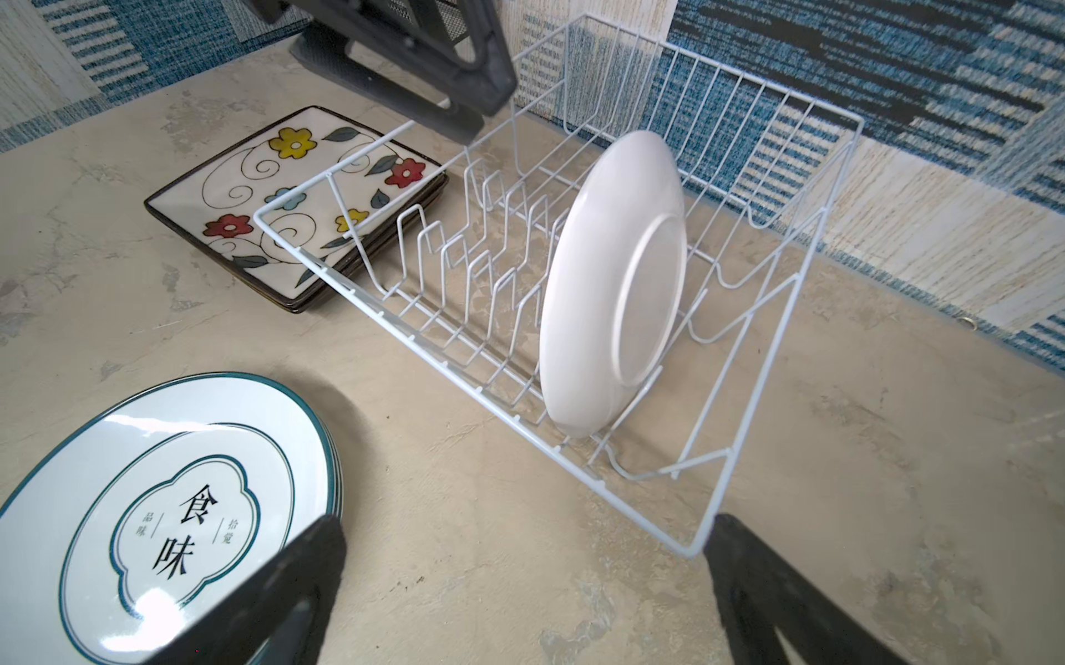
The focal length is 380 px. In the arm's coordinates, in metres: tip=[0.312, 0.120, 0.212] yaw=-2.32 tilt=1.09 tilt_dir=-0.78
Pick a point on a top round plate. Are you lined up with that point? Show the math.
Top round plate: at (175, 492)
Spot straight below the gripper: (509, 589)
Offset right in the picture: about -0.240 m
Offset up in the picture: about 0.049 m
Picture right, in the arm's axes = (cos(yaw), sin(yaw)) = (cos(-2.32), sin(-2.32)) = (-0.681, -0.732)
Picture up, in the arm's axes = (-sin(yaw), cos(yaw)) = (0.732, -0.681)
Move = offset right * picture right + offset up * picture up = -0.240 * (-0.681, -0.732) + 0.049 * (0.732, -0.681) = (0.199, 0.142) m
New position = tip + move = (0.312, 0.120) + (0.199, 0.142) = (0.511, 0.262) m
Length of the move = sqrt(0.199^2 + 0.142^2) = 0.244 m
Lined up (within 0.02 m)? 0.244 >= 0.02, so no
